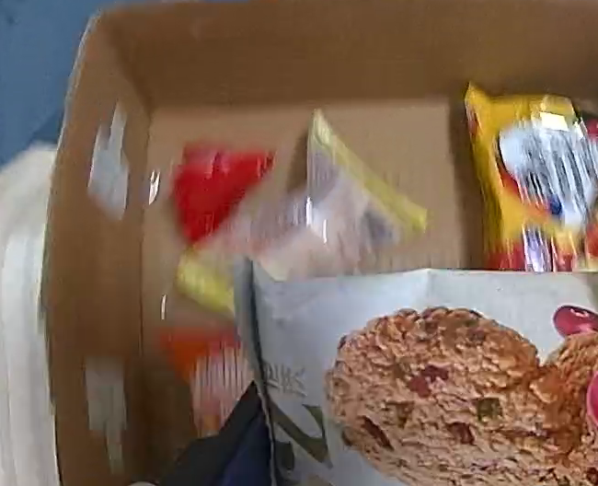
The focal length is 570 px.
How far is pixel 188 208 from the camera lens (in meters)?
0.30

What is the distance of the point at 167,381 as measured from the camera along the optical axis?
30.3cm

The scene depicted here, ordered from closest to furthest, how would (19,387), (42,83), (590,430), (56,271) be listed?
(590,430) → (56,271) → (19,387) → (42,83)

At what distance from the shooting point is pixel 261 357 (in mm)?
101

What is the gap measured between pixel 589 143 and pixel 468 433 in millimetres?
267

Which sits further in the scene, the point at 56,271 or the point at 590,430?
the point at 56,271

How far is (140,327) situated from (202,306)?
0.129 feet

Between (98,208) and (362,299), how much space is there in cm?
21.0

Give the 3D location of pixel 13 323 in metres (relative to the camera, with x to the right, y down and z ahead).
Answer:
(-0.179, 0.049, 0.314)

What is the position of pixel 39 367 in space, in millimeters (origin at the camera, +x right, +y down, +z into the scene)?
(-159, 72, 308)

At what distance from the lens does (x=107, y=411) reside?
25.5 centimetres

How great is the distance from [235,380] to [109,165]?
0.13 metres

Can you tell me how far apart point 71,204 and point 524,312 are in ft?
0.71

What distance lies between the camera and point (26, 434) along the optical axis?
0.29 m

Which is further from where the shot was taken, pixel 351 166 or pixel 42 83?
pixel 42 83

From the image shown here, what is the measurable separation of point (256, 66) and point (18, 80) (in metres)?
0.70

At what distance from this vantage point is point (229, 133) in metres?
0.34

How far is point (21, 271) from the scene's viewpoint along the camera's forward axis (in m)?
0.32

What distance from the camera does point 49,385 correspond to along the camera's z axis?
0.21 metres

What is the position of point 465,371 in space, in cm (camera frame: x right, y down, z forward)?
(2.7, 2.1, 8.9)

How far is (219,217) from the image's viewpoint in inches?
11.62

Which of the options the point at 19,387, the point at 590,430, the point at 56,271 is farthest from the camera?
the point at 19,387

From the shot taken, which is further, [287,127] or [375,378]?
[287,127]
